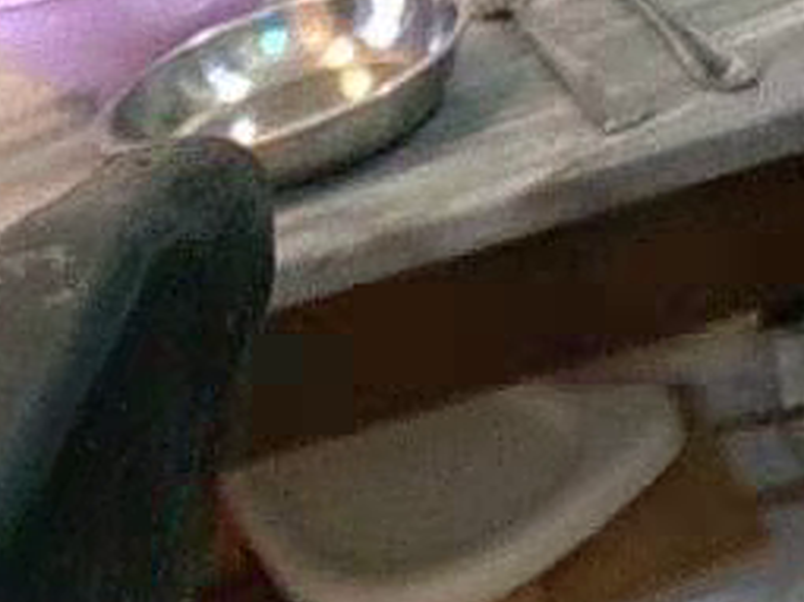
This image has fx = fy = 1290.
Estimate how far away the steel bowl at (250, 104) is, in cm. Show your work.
True size: about 12.7 cm
Endpoints: (125, 147), (457, 36)
Size in the image = sqrt((457 - 125)^2 + (147 - 36)^2) = 350 px
Depth = focal length * true size / size in the image = 1290 * 12.7 / 350 = 46.8 cm
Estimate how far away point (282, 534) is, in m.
0.907
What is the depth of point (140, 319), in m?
0.073
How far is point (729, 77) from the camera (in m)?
0.442
